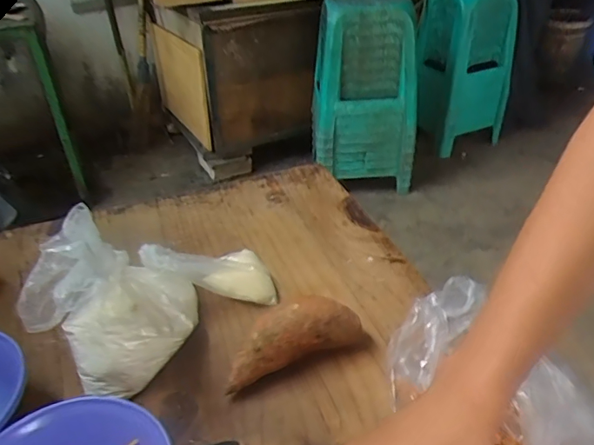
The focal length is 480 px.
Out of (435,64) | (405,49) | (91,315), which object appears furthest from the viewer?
(435,64)

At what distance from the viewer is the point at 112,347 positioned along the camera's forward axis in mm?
419

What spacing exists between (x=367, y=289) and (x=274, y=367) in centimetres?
15.1

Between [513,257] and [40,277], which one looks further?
[40,277]

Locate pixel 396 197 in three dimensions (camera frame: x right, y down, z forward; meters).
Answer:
(0.511, -0.128, 2.494)

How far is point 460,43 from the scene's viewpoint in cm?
265.8

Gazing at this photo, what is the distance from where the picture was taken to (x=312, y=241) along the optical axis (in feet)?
2.00

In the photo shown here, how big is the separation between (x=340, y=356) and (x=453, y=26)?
256.0 centimetres

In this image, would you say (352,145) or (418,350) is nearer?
(418,350)

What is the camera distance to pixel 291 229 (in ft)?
2.08

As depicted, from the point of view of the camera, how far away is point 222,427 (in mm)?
401

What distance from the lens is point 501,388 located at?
0.905 ft

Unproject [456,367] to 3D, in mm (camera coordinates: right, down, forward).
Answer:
(97, 89, 296)

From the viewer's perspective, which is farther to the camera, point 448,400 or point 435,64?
point 435,64

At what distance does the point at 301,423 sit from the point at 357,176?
84.88 inches

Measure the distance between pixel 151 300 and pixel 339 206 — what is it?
1.011ft

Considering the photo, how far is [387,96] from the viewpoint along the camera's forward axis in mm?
2299

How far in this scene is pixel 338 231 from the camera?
0.63 meters

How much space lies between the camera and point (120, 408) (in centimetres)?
37.3

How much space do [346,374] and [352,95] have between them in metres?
2.04

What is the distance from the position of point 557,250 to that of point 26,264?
0.60 meters

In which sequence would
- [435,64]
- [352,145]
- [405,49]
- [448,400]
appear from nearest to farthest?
[448,400]
[405,49]
[352,145]
[435,64]

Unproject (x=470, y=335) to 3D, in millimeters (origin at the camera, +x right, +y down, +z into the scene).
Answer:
(111, 73, 309)
